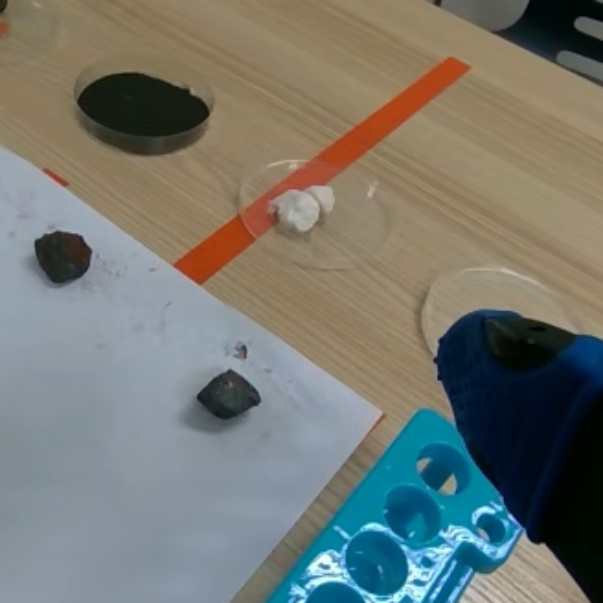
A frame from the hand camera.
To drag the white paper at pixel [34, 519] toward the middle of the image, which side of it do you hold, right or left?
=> Right.
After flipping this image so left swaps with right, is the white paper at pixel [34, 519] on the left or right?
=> Right.
